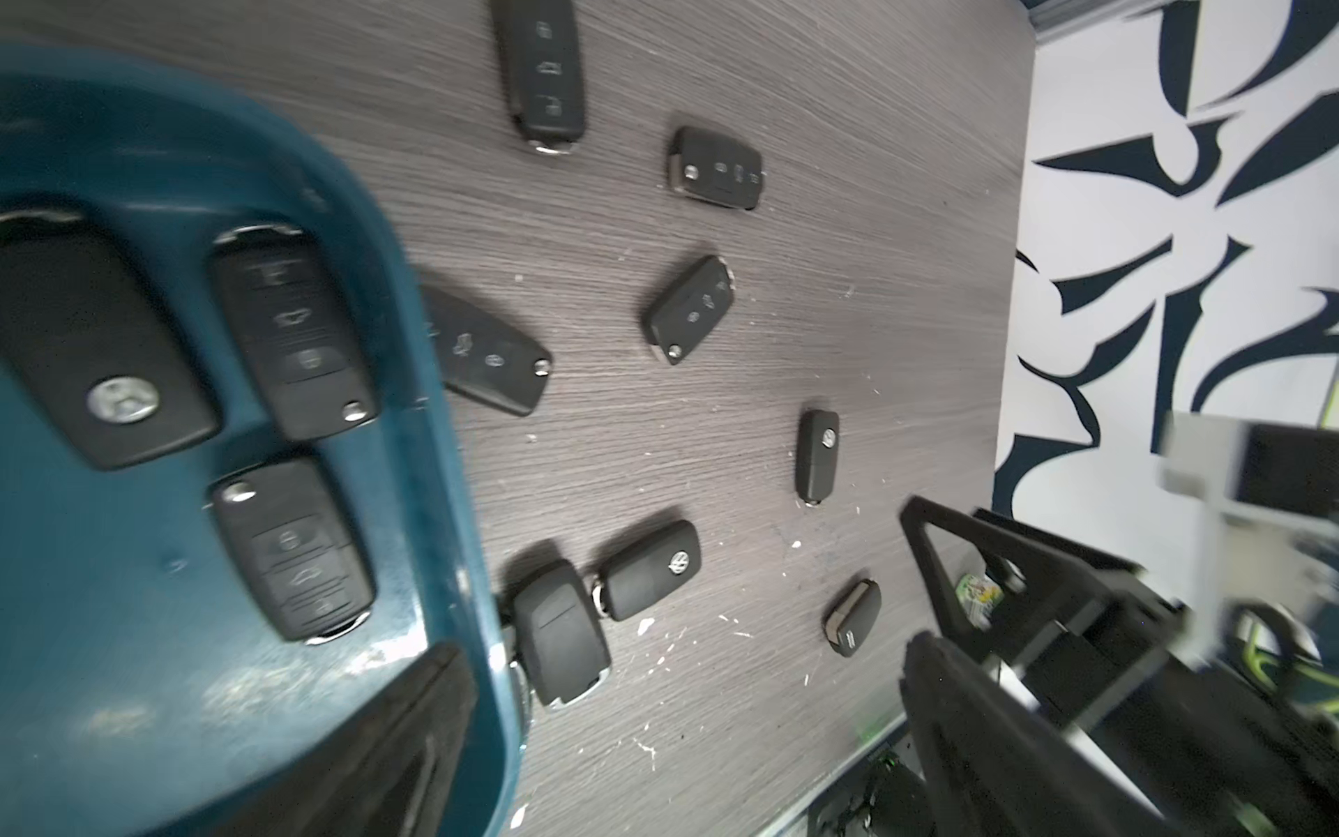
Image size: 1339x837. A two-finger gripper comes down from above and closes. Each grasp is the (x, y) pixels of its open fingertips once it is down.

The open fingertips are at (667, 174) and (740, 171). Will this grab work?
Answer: No

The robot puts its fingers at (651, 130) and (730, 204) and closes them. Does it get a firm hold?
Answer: No

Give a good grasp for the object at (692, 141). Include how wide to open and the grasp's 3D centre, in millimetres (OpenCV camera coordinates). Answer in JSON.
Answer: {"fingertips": [[711, 227], [712, 121]], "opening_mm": 56, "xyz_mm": [19, -128, 279]}

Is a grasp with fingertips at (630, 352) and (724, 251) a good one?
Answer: Yes

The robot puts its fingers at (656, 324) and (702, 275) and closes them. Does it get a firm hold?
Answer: No

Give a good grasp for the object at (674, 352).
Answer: [[662, 266], [708, 349]]

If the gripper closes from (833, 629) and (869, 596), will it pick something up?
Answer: No

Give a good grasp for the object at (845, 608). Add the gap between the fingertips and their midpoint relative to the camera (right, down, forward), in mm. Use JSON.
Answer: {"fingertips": [[843, 660], [854, 569]], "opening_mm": 78, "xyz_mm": [151, 176, 418]}

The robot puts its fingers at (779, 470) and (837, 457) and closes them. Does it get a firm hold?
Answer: Yes

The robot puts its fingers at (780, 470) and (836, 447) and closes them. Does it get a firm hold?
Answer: Yes

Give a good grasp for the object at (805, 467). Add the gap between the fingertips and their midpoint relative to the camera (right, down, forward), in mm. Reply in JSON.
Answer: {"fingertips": [[777, 439], [841, 434]], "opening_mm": 79, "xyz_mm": [102, 24, 361]}

